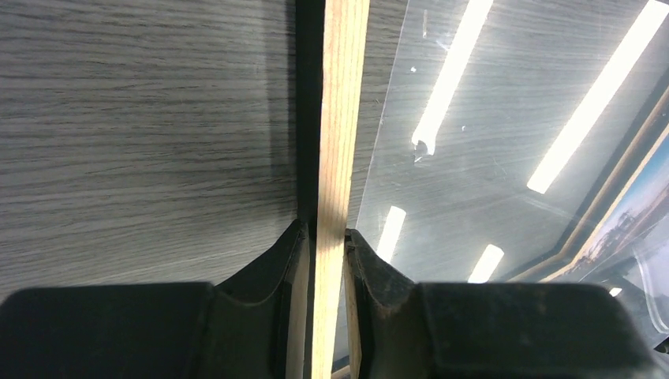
> Kindly provide the distance between the spot at pixel column 490, row 86 and the spot at pixel column 554, row 69. [inches] A rough figure will do.
~2 in
> What's the depth of the spot at pixel column 490, row 86 in this frame, in inches? A rough figure will do.
~7 in
> What depth would a depth sensor at the camera report for the spot at pixel column 297, row 328, in inches? A rough figure will do.
~3 in
> How far into the scene is the spot at pixel column 77, row 85, counting from the camera, in inches? A rough figure will do.
~4 in
